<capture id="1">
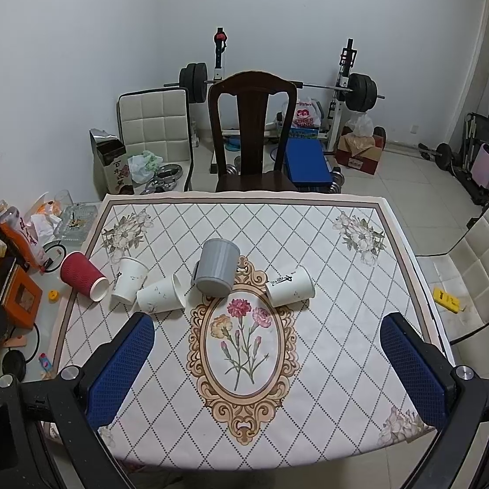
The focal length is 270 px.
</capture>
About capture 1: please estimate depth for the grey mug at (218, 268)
Approx. 0.51 meters
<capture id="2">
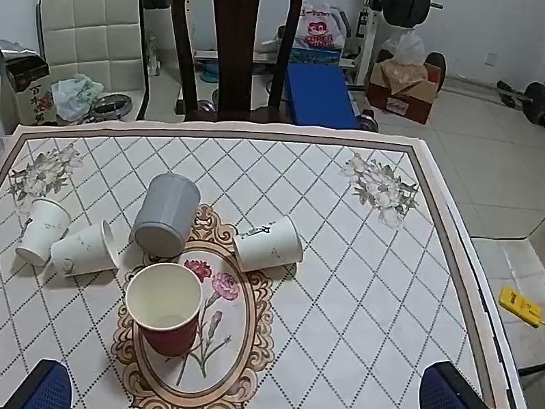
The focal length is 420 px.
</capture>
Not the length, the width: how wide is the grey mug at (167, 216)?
Approx. 0.08 meters
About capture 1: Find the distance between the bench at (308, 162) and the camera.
Approx. 1.78 meters
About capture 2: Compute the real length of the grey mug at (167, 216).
Approx. 0.13 meters
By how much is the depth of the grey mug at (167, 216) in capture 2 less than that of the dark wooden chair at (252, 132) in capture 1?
0.66 meters
